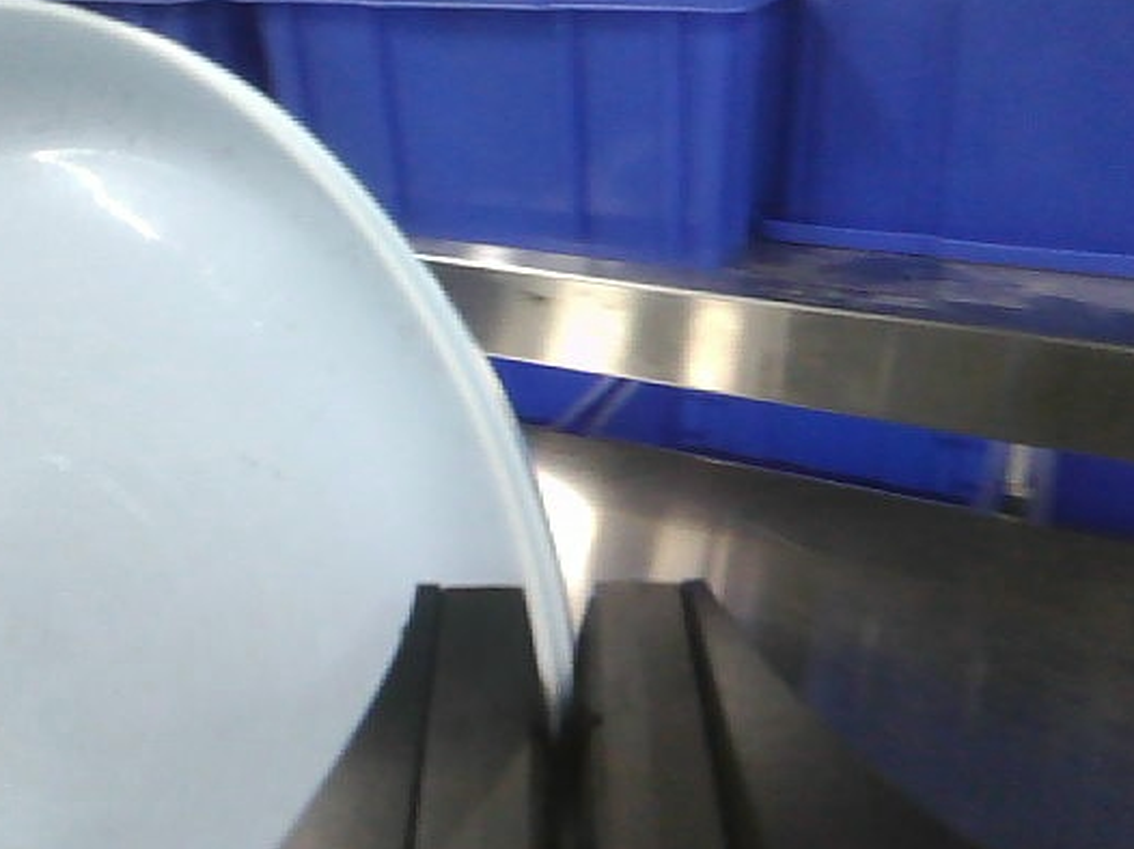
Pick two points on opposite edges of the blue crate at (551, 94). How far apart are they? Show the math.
Real size ≈ 34.3 cm
Edge pixels: (270, 63), (778, 119)
Size in pixels = √((778 − 270)² + (119 − 63)²) = 511 px
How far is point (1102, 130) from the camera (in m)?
0.618
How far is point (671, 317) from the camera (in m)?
0.598
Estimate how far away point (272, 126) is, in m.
0.133
